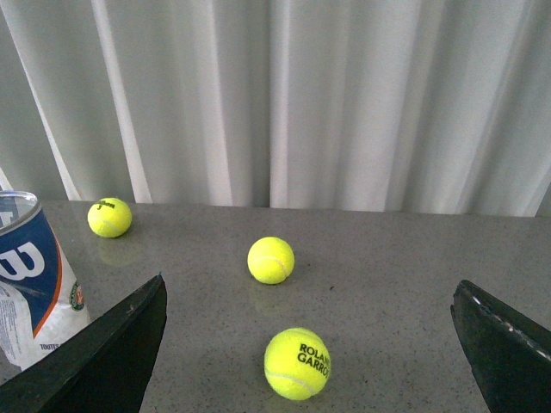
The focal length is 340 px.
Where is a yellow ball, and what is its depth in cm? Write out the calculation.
Location: (297, 360)
Opposite edges: (264, 363), (330, 363)
Apparent size = 330 - 264 = 66 px
Actual size ≈ 6.5 cm
Distance = focal length × actual size / apparent size = 340 × 6.5 / 66 = 33.5 cm
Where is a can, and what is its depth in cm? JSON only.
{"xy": [43, 305], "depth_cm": 28.2}
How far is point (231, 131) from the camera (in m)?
0.617
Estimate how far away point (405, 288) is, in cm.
49.8
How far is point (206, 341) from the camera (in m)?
0.416
